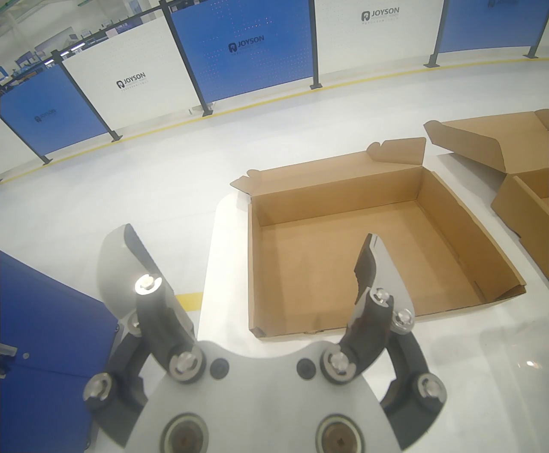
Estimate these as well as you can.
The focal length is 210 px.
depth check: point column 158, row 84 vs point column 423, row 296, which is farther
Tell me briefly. Point column 158, row 84 is the more distant one.
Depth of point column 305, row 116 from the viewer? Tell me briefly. That's 2.25 meters.
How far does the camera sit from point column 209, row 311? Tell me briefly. About 0.32 meters from the camera.
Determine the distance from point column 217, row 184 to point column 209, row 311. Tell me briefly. Just about 1.62 meters.
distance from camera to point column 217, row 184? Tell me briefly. The depth is 1.82 meters.
